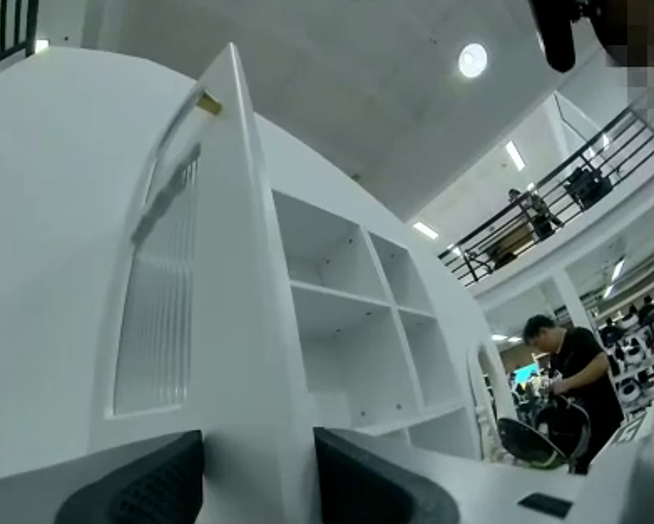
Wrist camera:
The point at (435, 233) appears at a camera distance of 642cm.
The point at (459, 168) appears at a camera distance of 519cm.
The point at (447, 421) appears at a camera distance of 79cm.
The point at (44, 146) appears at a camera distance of 55cm.
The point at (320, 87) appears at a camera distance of 440cm.
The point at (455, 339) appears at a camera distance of 165cm.
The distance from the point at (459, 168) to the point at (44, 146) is 612cm.
